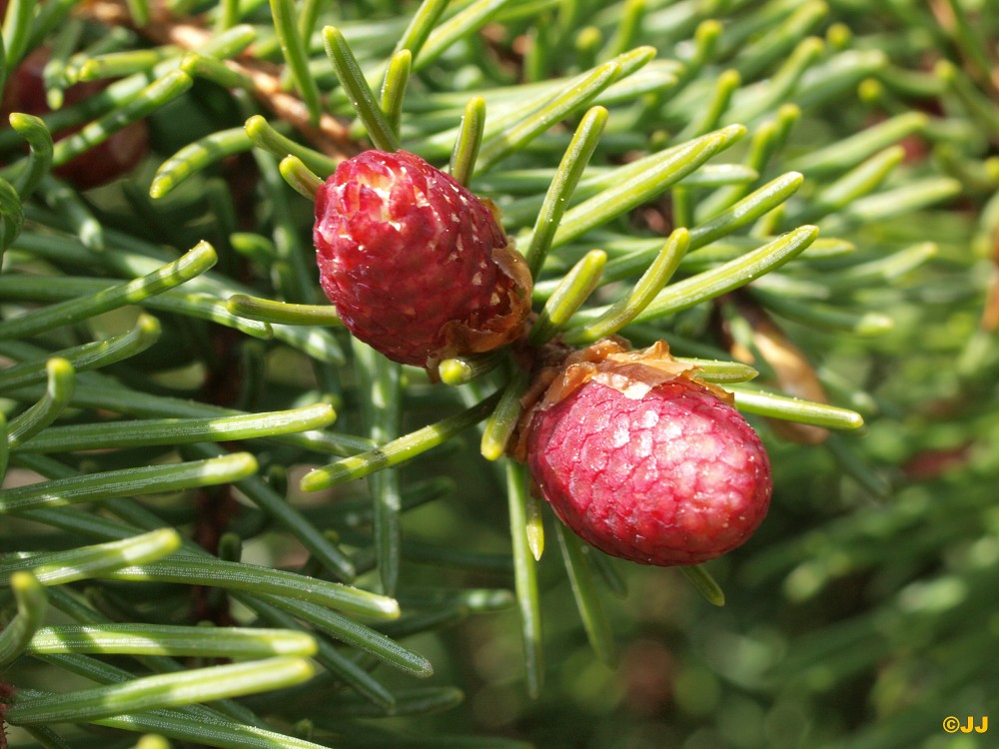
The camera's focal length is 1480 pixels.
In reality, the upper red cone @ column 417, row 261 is 1.0cm wide.
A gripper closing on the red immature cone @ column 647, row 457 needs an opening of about 1.1cm.
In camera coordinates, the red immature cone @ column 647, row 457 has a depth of 8.2cm.
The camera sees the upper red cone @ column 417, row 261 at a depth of 8.2cm.
